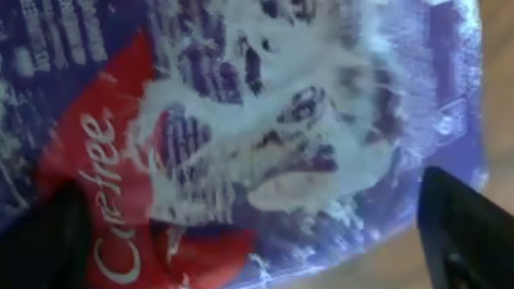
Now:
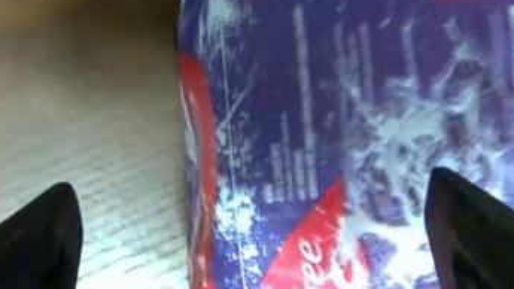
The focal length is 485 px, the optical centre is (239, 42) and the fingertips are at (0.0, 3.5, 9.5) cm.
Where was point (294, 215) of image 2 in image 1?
[69, 88]
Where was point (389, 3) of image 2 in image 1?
out of view
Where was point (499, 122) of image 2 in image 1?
out of view
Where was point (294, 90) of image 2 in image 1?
out of view
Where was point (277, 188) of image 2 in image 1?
[38, 53]
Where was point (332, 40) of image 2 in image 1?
out of view
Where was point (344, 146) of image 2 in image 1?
out of view
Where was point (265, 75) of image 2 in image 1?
out of view
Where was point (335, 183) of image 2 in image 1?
[137, 39]
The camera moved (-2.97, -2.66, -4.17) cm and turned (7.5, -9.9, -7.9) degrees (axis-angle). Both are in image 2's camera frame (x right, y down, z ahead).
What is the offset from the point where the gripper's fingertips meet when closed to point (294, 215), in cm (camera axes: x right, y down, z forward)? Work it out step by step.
In image 1: (69, 88)
Lens distortion: small
Corrected for the turn = (69, 88) rotated by (-7.5, 9.9, 7.9) degrees = (147, 132)
Disparity in x = 147 − 294 = -147 px
Pixels from centre = 147 − 239 = -92 px
Depth = (focal length × move right − pixels from centre × move ahead) ÷ disparity = (485 × (-2.97) − (-92) × (-4.17)) ÷ (-147) = (-1440.45 − 383.64) ÷ (-147) = -1824.09 ÷ (-147) = 12.4 cm
Right of the camera = (x − centre x) × depth ÷ focal length = (294 − 239) × 12.4 ÷ 485 = 1.4 cm
Down from the camera = (y − centre y) × depth ÷ focal length = (215 − 42) × 12.4 ÷ 485 = 4.4 cm
Offset = (right, down, depth) − fingertips = (1.4, 4.4, 12.4) − (0.0, 3.5, 9.5) = (1.4, 0.9, 2.9) cm
Between the fingers? no
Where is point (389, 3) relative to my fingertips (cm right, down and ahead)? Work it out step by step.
In image 1: out of view, so can't triangulate
Depth ≈ 13.0 cm
Right of the camera = (x − centre x) × depth ÷ focal length = (389 − 239) × 13.0 ÷ 485 = 4.0 cm
Down from the camera = (y − centre y) × depth ÷ focal length = (3 − 42) × 13.0 ÷ 485 = -1.0 cm
Offset = (right, down, depth) − fingertips = (4.0, -1.0, 13.0) − (0.0, 3.5, 9.5) = (4.0, -4.5, 3.5) cm
Between the fingers? no
